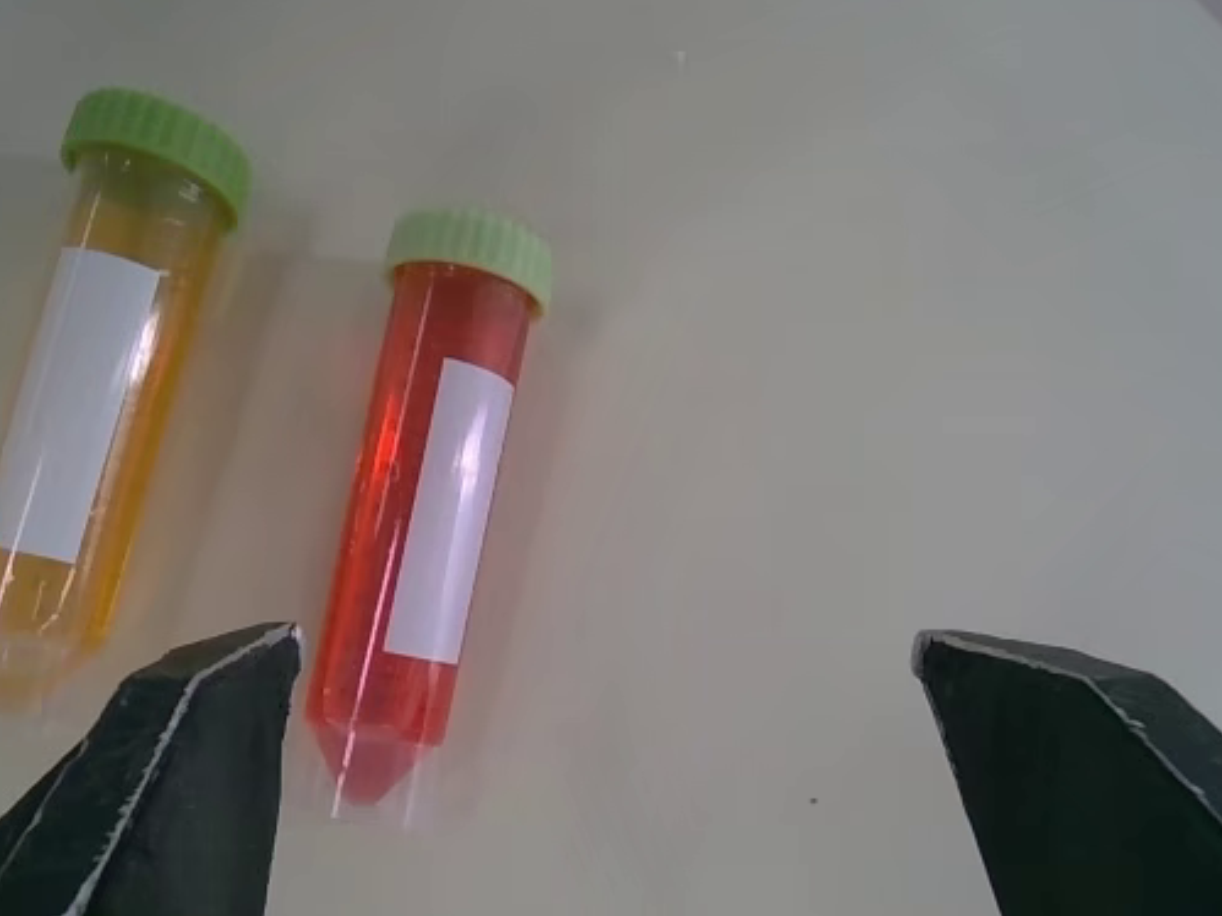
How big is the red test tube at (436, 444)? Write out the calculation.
True size ≈ 12.1 cm
Edge pixels: (371, 806), (479, 210)
Apparent size = √((479 - 371)² + (806 - 210)²) = 606 px
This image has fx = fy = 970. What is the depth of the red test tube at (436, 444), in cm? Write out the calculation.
Depth = focal length · true size / apparent size = 970 · 12.1 / 606 = 19.4 cm
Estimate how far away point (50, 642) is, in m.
0.18
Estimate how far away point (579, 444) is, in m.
0.22
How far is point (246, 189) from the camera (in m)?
0.20
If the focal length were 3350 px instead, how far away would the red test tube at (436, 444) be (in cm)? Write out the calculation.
Depth = focal length · true size / apparent size = 3350 · 12.1 / 606 = 66.9 cm
